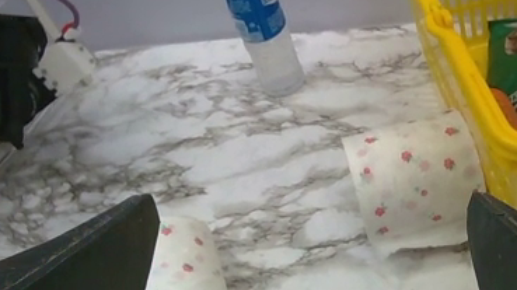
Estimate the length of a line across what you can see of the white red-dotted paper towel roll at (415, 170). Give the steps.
True size ≈ 11.8 cm
Edge pixels: (404, 123), (433, 245)
Apparent size = √((433 − 404)² + (245 − 123)²) = 125 px
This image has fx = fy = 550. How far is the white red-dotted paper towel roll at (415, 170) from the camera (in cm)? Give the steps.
Depth = focal length × true size ÷ apparent size = 550 × 11.8 ÷ 125 = 51.9 cm
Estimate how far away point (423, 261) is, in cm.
53.7
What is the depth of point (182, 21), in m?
0.917
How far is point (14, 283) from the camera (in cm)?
8.7
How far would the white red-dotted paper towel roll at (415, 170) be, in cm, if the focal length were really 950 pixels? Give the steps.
Depth = focal length × true size ÷ apparent size = 950 × 11.8 ÷ 125 = 89.7 cm
